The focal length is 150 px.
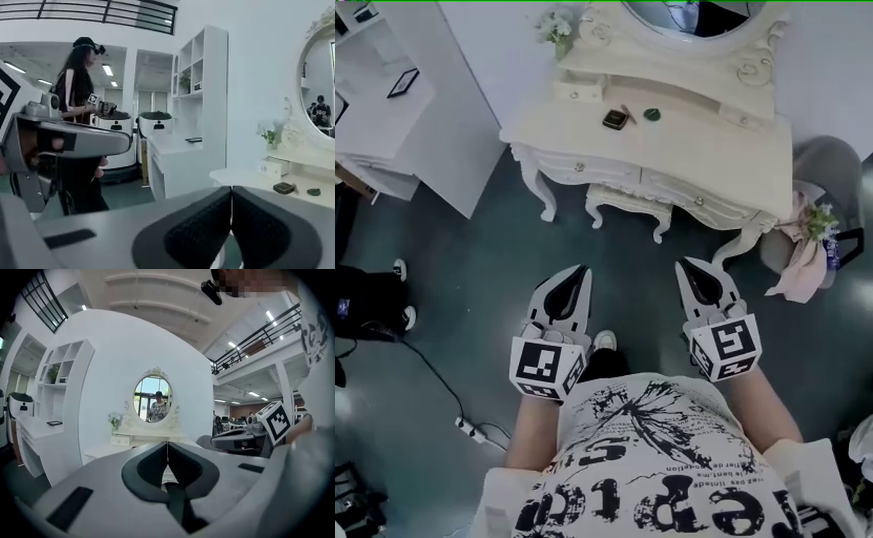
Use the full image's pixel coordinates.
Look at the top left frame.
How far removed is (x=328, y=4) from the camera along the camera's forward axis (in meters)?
0.308

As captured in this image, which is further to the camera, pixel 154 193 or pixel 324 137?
pixel 154 193

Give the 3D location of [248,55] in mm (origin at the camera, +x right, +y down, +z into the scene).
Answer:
(592, -613, 984)

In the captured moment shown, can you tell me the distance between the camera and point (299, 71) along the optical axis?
1.844 ft

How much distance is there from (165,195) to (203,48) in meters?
1.379

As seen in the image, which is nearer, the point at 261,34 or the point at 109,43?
the point at 261,34

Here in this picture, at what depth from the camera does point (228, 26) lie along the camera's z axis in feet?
3.989

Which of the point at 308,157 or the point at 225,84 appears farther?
the point at 225,84

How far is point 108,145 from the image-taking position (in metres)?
0.191

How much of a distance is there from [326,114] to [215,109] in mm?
907

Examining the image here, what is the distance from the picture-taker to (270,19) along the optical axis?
708mm

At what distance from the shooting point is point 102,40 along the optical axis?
2.882m

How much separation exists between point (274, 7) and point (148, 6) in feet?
11.224

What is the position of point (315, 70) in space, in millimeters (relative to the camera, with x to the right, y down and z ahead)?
(721, -317, 492)

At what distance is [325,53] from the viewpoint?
41.9 centimetres

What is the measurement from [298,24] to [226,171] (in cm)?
95.1

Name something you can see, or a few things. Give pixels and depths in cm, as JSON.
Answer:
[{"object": "compact", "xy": [284, 188], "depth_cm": 47.3}]

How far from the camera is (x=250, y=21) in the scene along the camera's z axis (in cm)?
90.3
